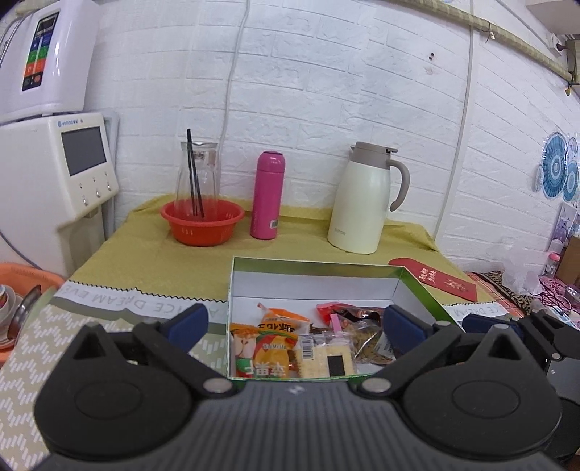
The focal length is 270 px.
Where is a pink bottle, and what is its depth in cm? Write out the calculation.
Pixel: (270, 162)
Edges: (262, 239), (272, 150)
Size in the image = √((272 − 262)² + (239 − 150)²) = 90 px
Actual size ≈ 20.5 cm
Depth = focal length × actual size / size in the image = 270 × 20.5 / 90 = 61.5 cm
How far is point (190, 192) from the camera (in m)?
0.525
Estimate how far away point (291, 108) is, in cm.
60.5
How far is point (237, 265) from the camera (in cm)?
37.7
